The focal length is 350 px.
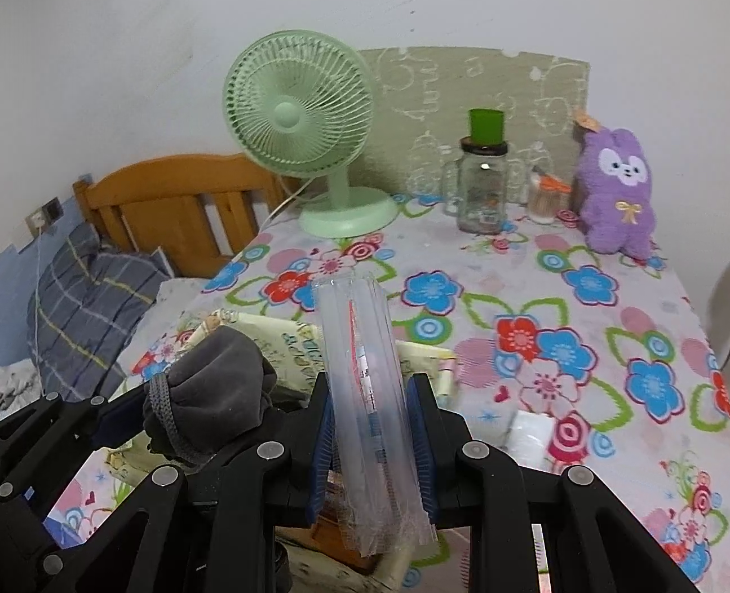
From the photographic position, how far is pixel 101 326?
28.63 inches

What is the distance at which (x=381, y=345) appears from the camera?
120 millimetres

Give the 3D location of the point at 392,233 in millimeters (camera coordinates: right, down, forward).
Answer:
(43, -100, 542)

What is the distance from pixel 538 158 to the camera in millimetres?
532

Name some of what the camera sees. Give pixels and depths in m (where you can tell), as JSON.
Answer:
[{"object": "clear plastic packet", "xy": [368, 395]}, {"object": "pouch", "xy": [216, 390], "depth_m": 0.119}, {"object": "floral cloth", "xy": [571, 339], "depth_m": 0.329}, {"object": "box", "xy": [284, 345], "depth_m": 0.260}]

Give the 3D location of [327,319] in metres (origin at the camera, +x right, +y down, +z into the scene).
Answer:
(-0.014, 0.008, 0.128)

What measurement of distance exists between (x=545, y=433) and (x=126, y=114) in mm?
1134

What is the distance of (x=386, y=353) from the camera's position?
0.12 metres

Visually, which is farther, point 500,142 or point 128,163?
point 128,163

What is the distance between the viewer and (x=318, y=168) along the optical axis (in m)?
0.47

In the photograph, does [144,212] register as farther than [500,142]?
Yes

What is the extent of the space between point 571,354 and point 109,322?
0.98 meters

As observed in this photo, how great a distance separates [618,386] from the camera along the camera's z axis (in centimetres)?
27.0

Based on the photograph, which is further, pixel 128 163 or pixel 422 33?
pixel 128 163

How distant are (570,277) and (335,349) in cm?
41.1

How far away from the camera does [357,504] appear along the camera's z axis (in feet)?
0.32

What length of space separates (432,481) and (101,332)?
37.92 inches

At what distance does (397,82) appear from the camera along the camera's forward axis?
0.53 meters
